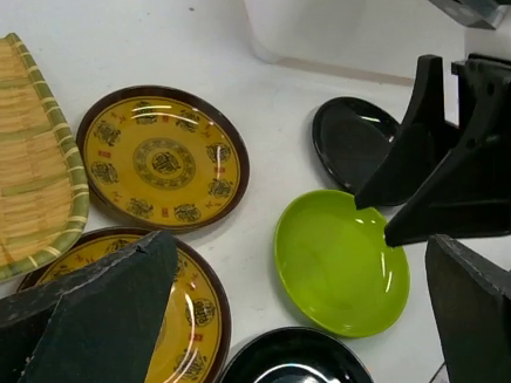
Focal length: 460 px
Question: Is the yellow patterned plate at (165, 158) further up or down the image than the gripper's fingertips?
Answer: Up.

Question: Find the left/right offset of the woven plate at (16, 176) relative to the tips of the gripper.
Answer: Left by 217 mm.

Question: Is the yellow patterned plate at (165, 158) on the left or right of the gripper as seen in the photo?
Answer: Left.

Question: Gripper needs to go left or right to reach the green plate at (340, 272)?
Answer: Right.

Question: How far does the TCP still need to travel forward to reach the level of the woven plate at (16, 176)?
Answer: ~140 mm.

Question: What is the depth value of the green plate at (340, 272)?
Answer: ~448 mm.

